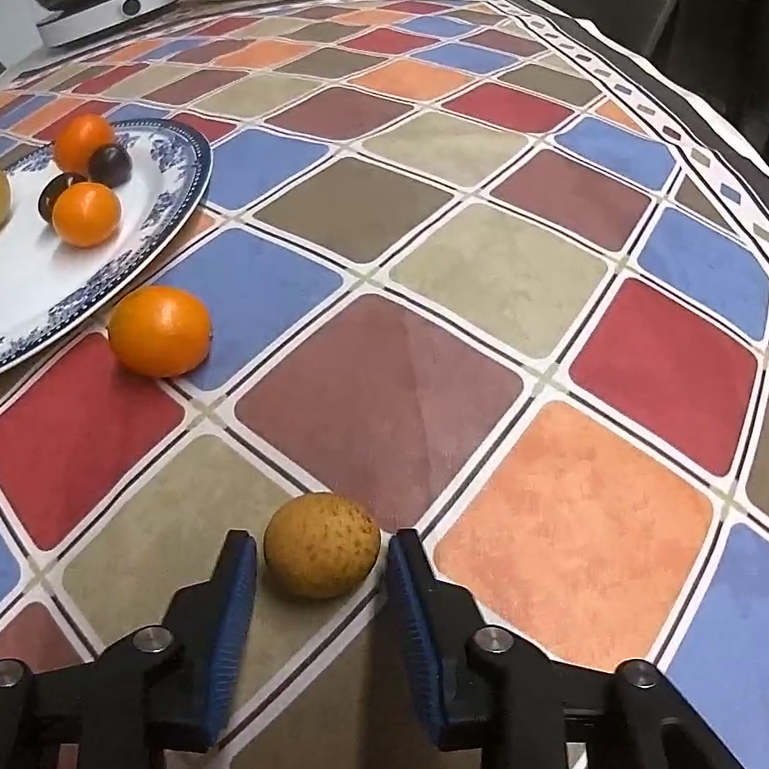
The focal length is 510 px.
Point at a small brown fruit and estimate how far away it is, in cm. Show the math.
Pixel: (323, 546)
Opposite edges: (263, 551), (381, 544)
Apparent span = √((381 - 263)² + (551 - 544)²) = 118 px
Actual span ≈ 2.7 cm
Depth = focal length × actual span / apparent span = 510 × 2.7 / 118 = 11.7 cm
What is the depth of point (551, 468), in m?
0.133
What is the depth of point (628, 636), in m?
0.104
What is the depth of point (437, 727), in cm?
6.5
